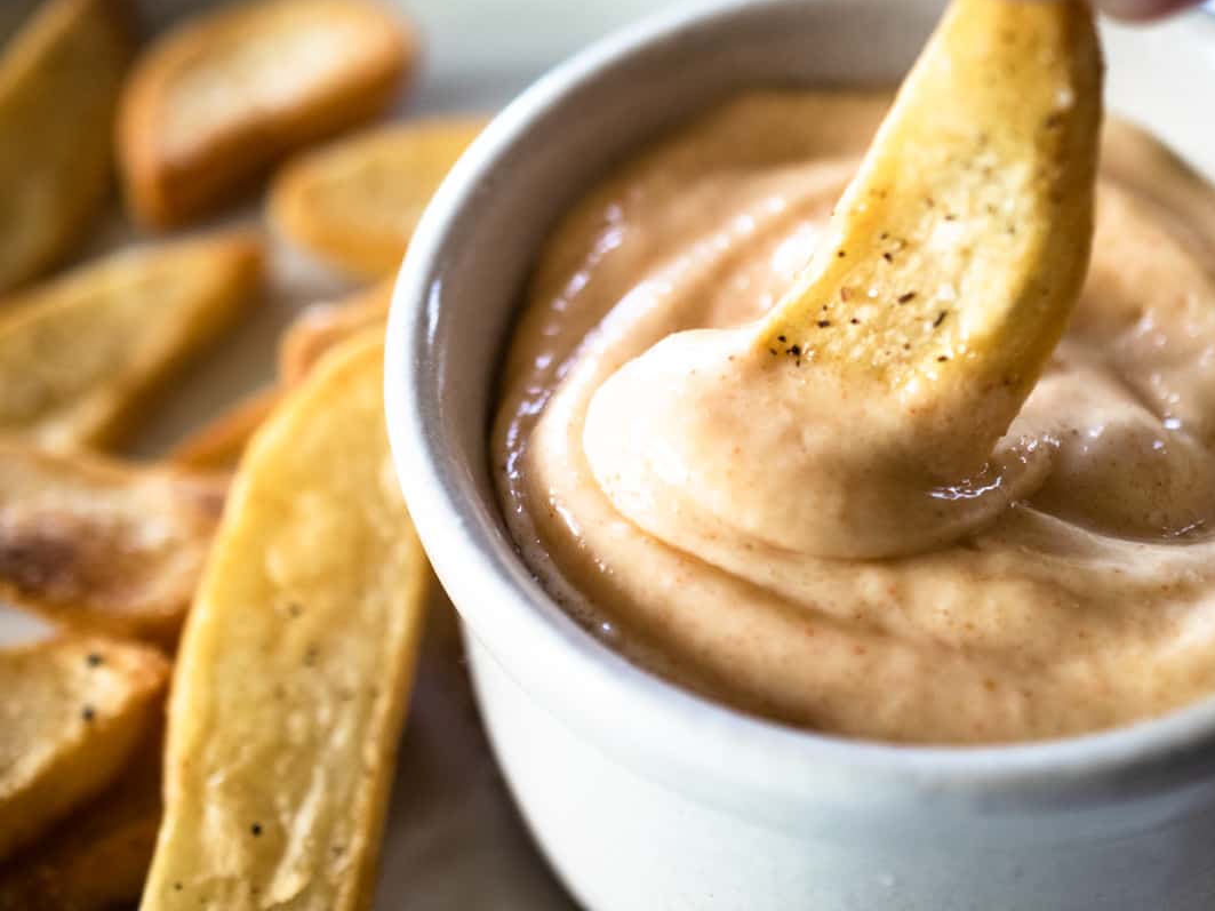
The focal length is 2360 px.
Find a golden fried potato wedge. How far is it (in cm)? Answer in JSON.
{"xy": [366, 191], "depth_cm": 27.8}
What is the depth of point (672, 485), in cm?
20.1
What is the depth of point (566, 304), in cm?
22.4
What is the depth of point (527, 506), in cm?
20.8
